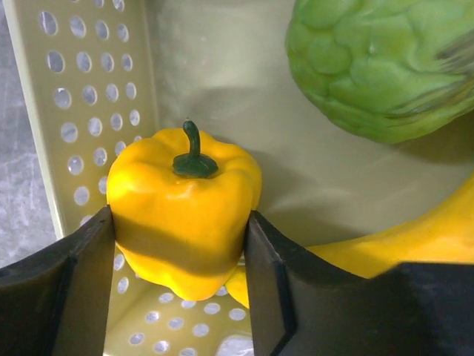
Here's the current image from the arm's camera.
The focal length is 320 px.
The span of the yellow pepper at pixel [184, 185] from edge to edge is 6.4 cm.
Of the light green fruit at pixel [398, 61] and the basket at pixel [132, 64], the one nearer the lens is the light green fruit.
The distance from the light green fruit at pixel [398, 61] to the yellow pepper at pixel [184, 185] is 8.1 cm.
